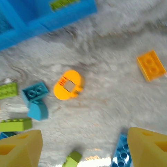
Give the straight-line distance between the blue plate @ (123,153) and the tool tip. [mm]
185
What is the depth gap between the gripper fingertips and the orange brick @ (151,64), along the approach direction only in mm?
157
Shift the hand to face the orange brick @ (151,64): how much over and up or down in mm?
119 to the right; 1 up
